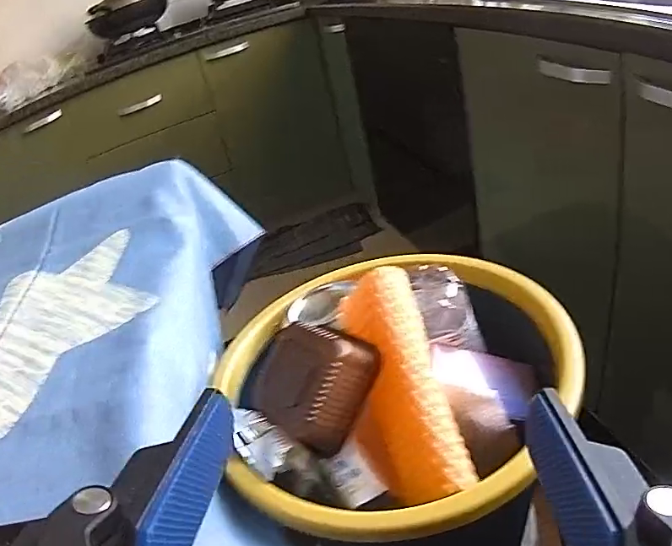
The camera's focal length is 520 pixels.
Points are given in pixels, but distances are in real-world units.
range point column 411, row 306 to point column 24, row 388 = 252 mm
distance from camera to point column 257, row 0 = 1665 mm
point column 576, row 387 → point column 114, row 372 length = 257 mm
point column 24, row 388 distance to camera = 289 mm
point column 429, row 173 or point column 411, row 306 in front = Point column 411, row 306
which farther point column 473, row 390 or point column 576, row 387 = Point column 473, row 390
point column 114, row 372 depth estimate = 279 mm
